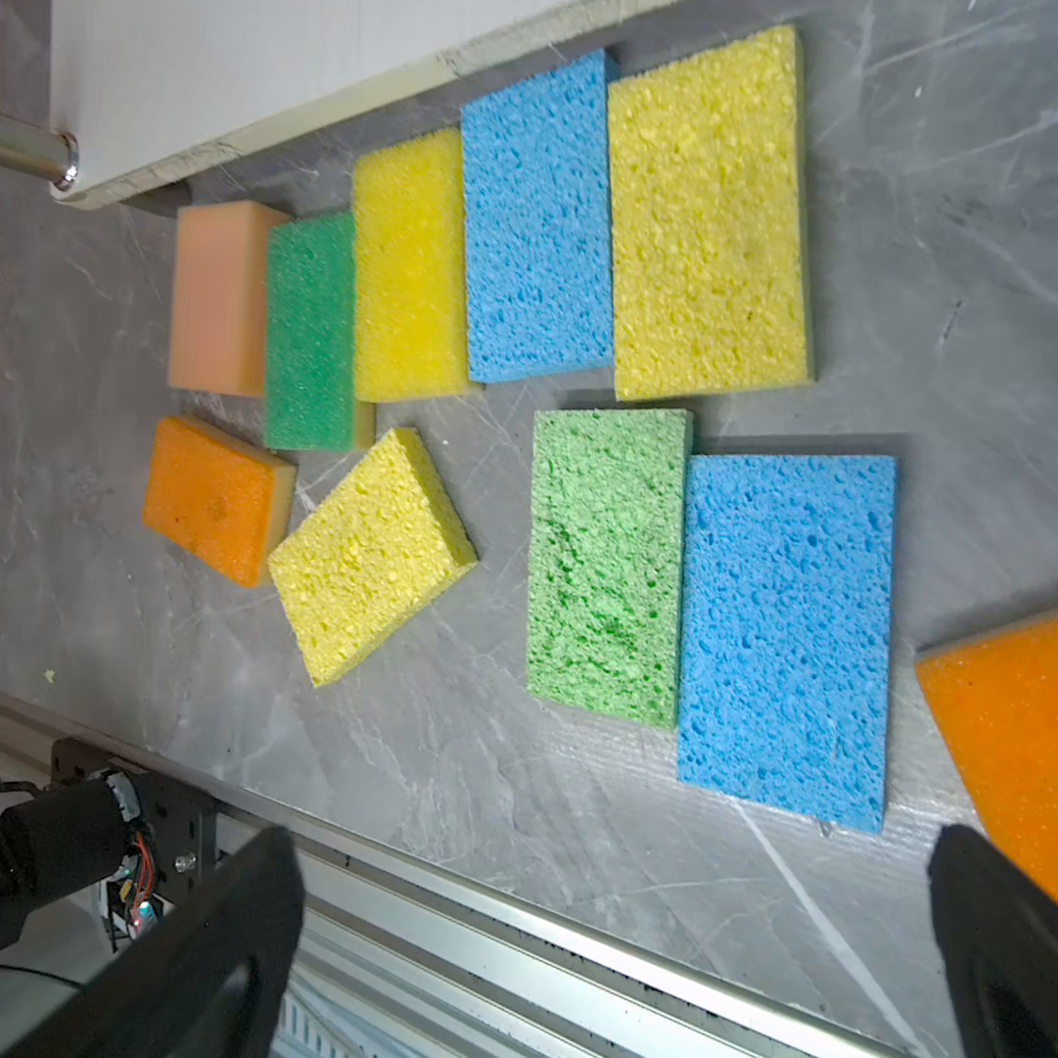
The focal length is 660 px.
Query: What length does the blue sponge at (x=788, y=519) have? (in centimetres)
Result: I make the blue sponge at (x=788, y=519) about 12.0 centimetres.
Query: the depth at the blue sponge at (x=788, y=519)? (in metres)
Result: The blue sponge at (x=788, y=519) sits about 0.240 metres away.
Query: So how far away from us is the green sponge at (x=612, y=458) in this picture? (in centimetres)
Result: Close to 26.8 centimetres.
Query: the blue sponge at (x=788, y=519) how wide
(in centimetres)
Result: Looks like 7.5 centimetres.
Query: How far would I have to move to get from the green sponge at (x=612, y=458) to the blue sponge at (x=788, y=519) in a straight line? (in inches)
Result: About 2.9 inches, straight-line.
